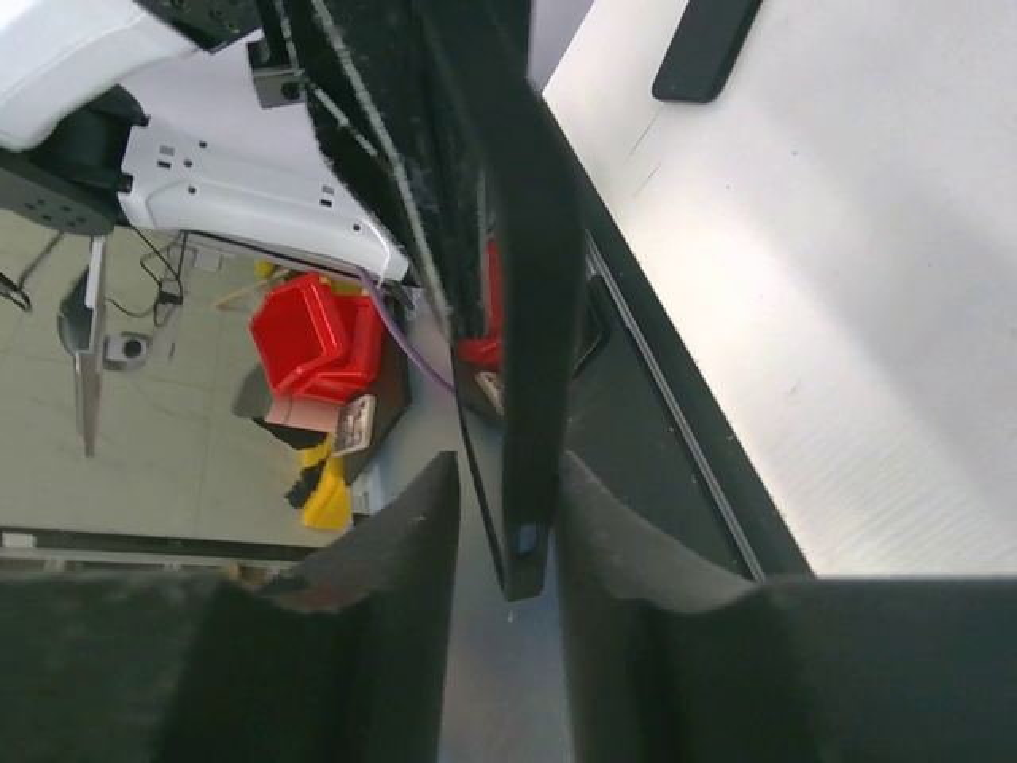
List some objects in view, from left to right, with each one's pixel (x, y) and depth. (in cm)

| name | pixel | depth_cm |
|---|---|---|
| red plastic bin | [310, 340] | 87.8 |
| yellow object | [339, 286] | 87.2 |
| black rectangular object | [529, 178] | 7.5 |
| black rectangular object | [709, 37] | 43.7 |

